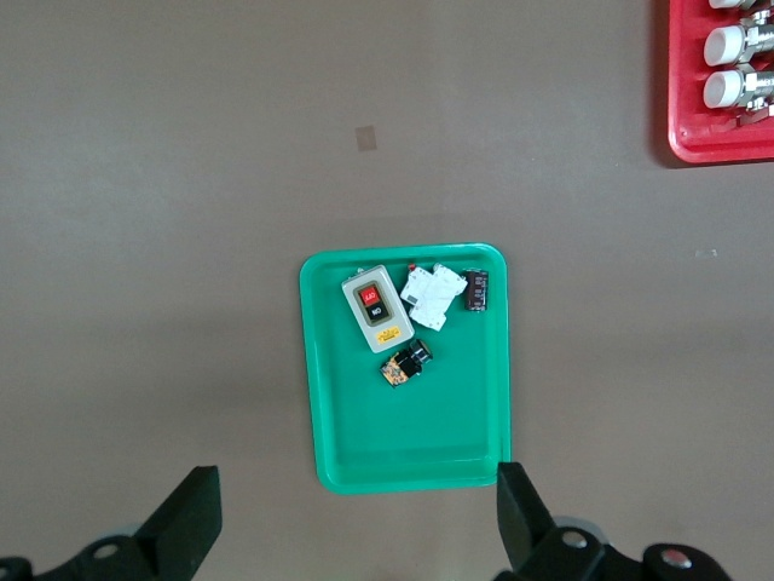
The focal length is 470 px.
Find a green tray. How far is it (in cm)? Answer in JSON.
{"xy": [431, 432], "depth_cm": 65.4}
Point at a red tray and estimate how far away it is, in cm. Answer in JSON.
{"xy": [705, 136], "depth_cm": 59.6}
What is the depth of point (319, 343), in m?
0.61
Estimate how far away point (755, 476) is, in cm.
67.3
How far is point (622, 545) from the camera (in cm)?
68.7
